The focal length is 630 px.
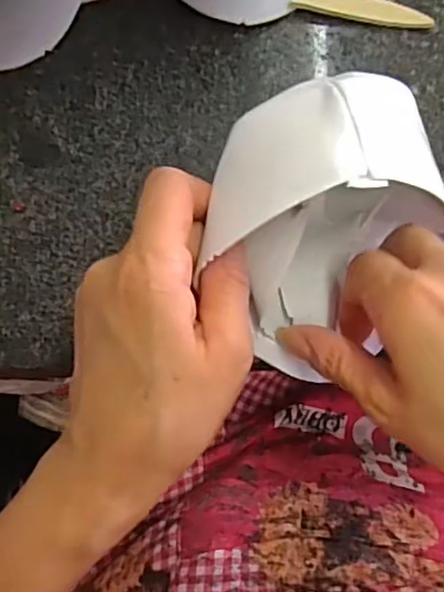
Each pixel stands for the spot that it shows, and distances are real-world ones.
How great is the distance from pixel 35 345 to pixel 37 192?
7.6 centimetres

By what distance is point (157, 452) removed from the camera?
0.221 m

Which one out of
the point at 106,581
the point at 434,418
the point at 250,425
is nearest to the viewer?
the point at 434,418

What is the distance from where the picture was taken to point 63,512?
0.224m

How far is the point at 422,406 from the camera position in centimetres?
21.5

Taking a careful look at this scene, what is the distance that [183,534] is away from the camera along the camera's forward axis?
336 millimetres

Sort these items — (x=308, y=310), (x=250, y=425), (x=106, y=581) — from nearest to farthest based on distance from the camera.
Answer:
(x=308, y=310) < (x=106, y=581) < (x=250, y=425)

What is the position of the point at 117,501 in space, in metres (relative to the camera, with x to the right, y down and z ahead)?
(-0.038, 0.074, 0.223)

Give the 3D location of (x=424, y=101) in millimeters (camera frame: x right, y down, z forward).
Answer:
(107, -102, 333)

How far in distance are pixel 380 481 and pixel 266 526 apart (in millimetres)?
83

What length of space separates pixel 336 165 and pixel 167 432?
0.371 feet

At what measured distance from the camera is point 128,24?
0.337 metres

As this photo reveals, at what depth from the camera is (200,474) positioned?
0.369 m

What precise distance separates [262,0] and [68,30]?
0.325ft

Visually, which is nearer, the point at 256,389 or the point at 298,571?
the point at 298,571

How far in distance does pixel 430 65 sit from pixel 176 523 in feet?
0.929

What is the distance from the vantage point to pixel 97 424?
22.6cm

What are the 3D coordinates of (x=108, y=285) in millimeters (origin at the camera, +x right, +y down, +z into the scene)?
(-40, -3, 226)

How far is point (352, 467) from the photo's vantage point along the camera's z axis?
369 mm

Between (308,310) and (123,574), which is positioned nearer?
(308,310)

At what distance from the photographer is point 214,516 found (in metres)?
0.334

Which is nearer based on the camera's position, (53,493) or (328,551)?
(53,493)

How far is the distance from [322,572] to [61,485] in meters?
0.150
